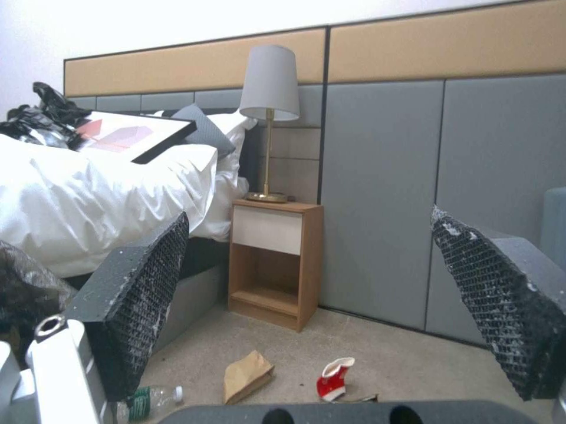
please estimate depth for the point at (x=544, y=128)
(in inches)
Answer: About 45.6 in
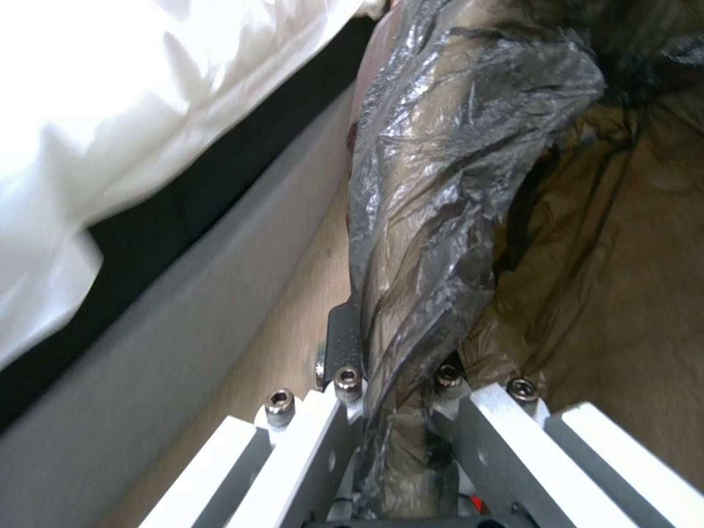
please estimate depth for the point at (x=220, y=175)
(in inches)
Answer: About 20.1 in
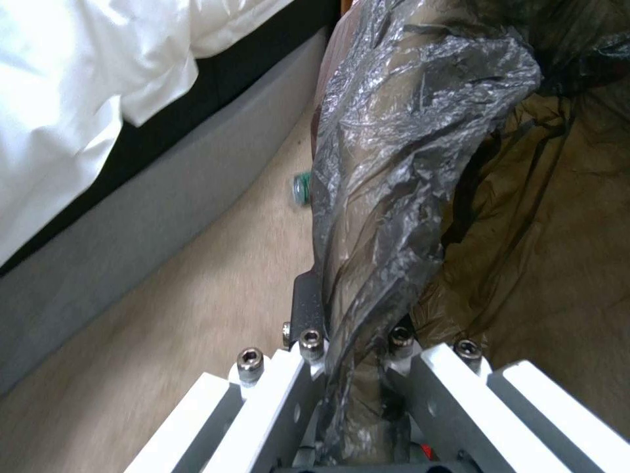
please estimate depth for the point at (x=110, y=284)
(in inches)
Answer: About 25.1 in
